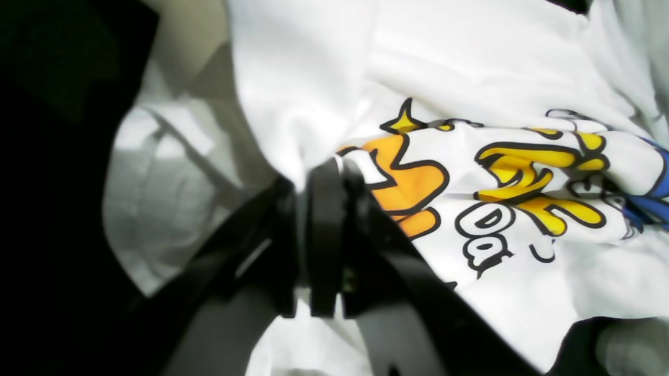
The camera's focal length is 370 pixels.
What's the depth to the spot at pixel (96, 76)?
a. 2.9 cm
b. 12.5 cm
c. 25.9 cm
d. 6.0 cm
b.
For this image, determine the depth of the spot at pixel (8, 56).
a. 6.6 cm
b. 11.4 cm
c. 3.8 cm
b.
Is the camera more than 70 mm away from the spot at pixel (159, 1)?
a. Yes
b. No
a.
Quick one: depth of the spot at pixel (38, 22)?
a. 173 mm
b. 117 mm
b.
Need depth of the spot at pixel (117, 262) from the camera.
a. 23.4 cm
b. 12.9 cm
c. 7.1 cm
b.
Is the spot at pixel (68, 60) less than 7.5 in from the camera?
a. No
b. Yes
b.
